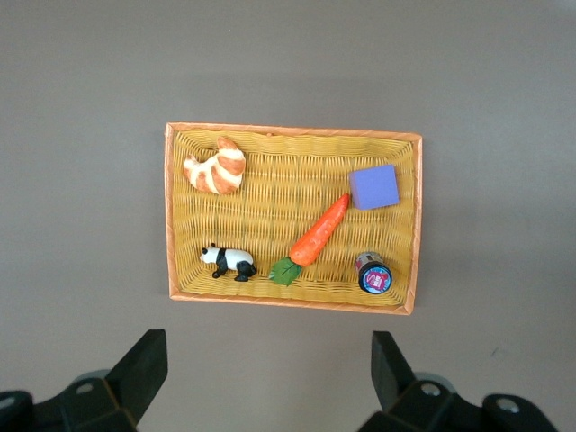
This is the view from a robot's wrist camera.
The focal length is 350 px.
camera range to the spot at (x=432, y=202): 59.4 centimeters
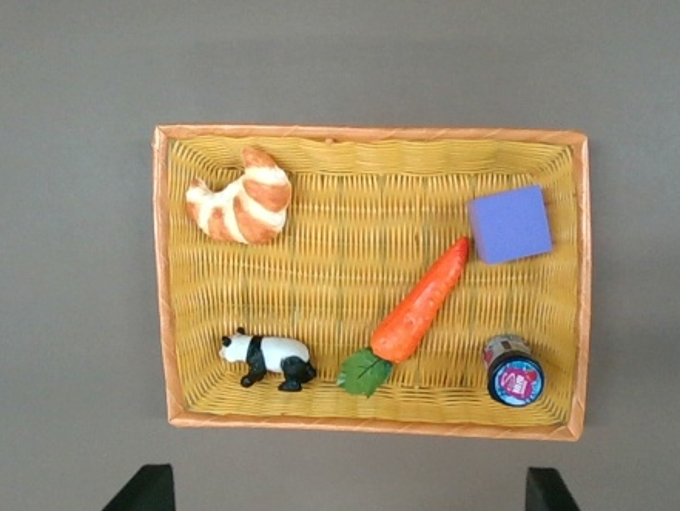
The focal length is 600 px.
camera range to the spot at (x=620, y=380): 58.6 centimeters
